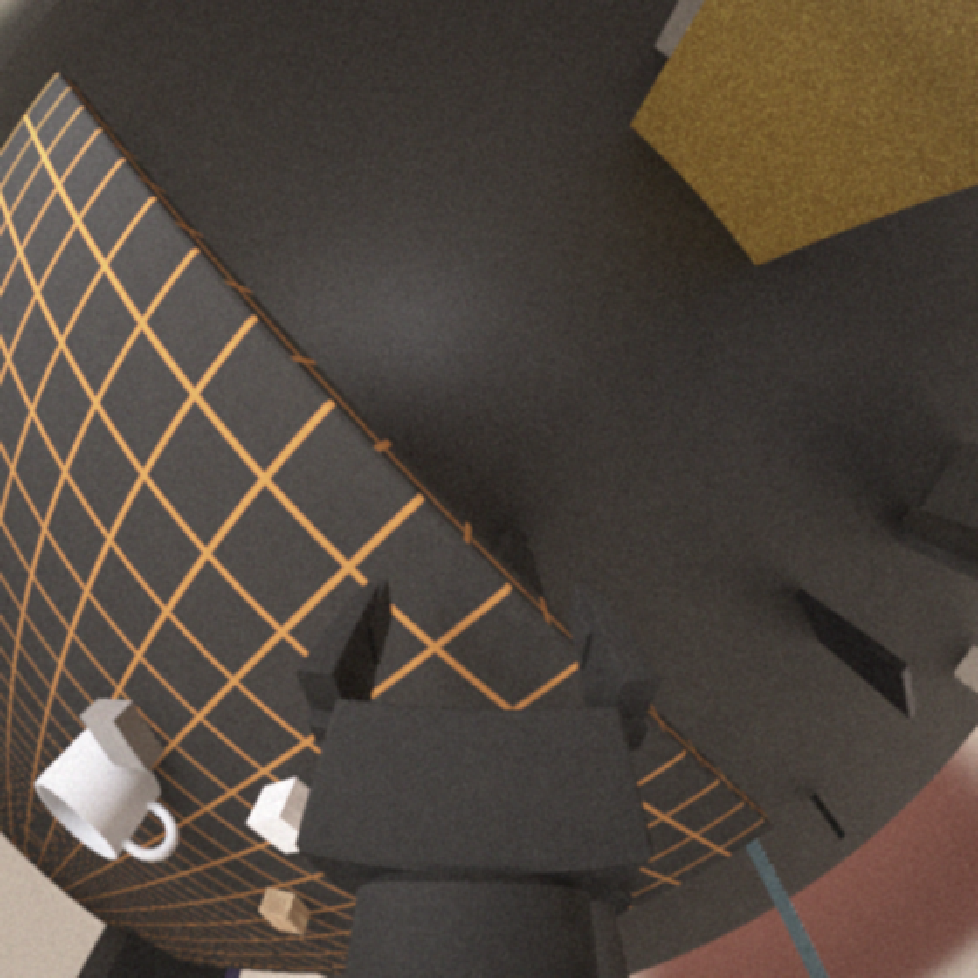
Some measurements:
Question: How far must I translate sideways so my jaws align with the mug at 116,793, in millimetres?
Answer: 265 millimetres to the left

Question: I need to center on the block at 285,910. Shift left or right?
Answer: left

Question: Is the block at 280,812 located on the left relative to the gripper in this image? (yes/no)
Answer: yes

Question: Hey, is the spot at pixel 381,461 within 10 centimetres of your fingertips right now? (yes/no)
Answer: yes

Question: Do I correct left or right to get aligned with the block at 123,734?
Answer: left

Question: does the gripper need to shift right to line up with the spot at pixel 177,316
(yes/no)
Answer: no

